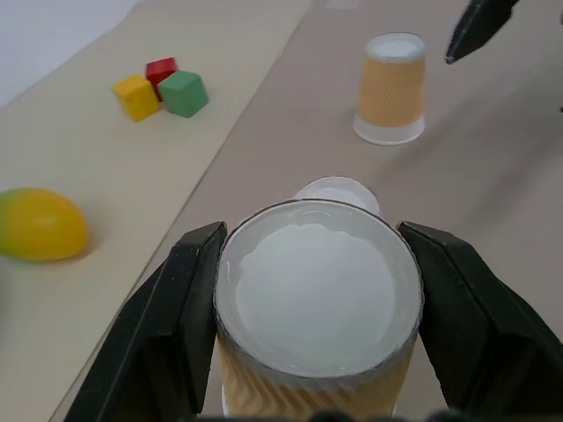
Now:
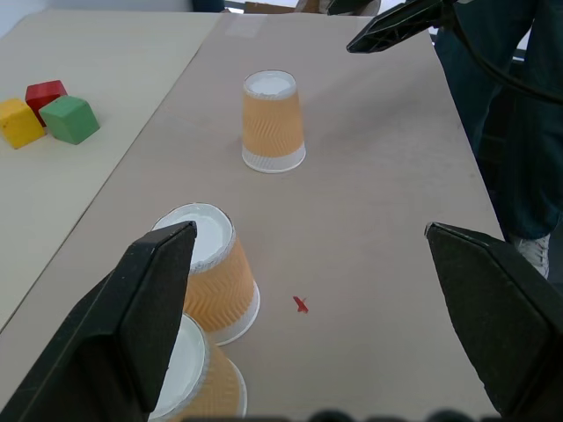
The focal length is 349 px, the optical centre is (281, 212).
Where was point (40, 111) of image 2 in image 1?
[159, 85]
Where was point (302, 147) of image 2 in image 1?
[421, 119]
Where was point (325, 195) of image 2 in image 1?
[450, 169]
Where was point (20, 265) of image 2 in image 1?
[146, 227]
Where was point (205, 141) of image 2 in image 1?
[313, 113]
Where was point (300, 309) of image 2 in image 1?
hidden
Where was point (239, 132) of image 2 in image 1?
[349, 104]
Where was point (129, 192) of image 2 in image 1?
[241, 162]
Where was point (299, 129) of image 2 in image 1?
[422, 97]
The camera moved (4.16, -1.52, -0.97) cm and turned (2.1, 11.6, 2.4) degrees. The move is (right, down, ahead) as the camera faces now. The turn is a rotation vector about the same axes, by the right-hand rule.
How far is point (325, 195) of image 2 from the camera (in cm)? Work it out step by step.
Match in image 1: (450, 169)
Lens distortion: small
With the camera's turn undone = (450, 169) rotated by (-2.1, -11.6, -2.4) degrees = (368, 179)
Disparity in x = 368 − 325 = 43 px
Pixels from centre = 368 − 281 = 87 px
Depth = (focal length × move right − pixels from centre × move ahead) / disparity = (349 × 4.16 − 87 × (-0.97)) / 43 = (1451.84 − (-84.39)) / 43 = 1536.23 / 43 = 35.7 cm
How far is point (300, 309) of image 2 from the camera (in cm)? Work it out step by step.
Match in image 1: hidden, so can't triangulate
Depth by eye ≈ 26.8 cm
